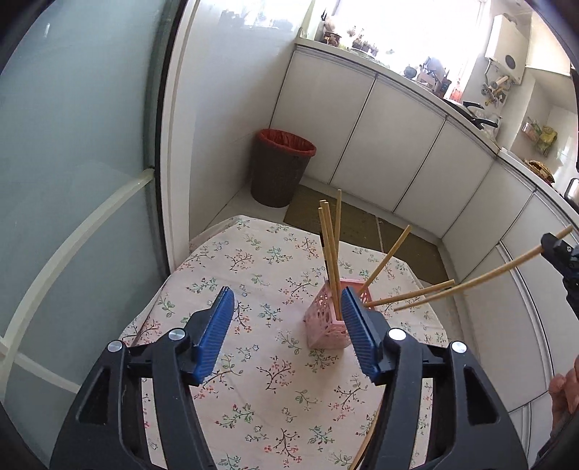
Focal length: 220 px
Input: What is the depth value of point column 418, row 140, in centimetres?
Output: 89.8
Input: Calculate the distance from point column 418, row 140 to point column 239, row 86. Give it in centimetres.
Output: 85.9
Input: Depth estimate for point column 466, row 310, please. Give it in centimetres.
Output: 79.5
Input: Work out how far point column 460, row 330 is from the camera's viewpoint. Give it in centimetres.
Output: 77.8
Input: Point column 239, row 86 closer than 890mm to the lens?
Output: Yes
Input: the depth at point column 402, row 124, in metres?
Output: 0.876
